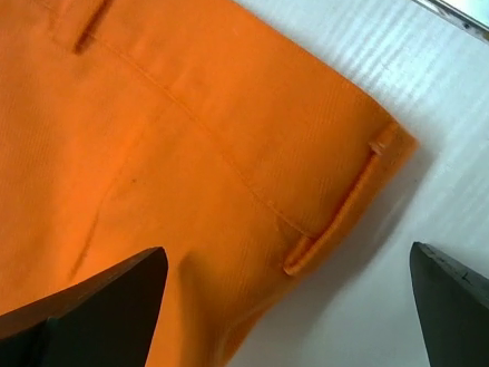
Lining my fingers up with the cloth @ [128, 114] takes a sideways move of 0.067 metres left.
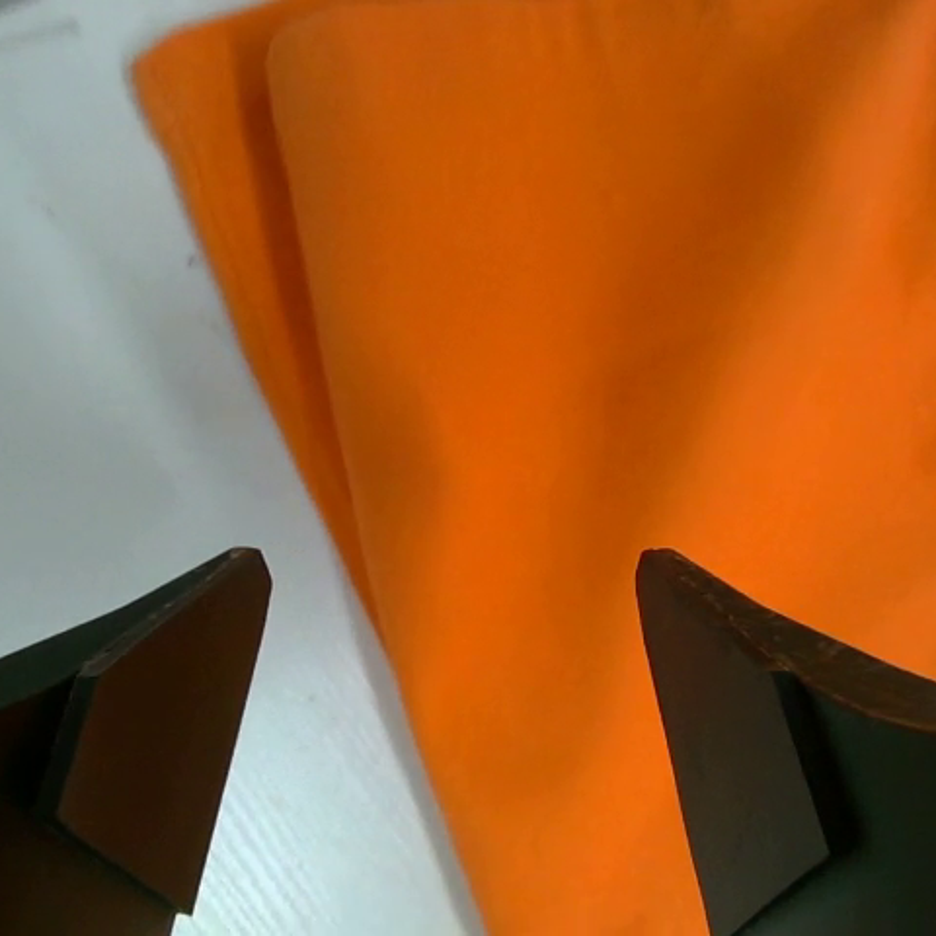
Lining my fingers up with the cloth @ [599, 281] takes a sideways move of 0.043 metres right.
